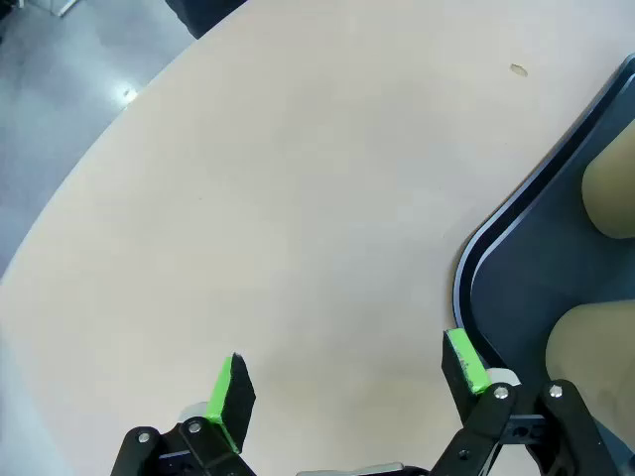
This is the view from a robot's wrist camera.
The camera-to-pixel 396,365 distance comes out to 0.23 metres.
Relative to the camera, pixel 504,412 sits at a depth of 0.07 metres.
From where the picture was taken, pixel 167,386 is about 0.27 metres away.
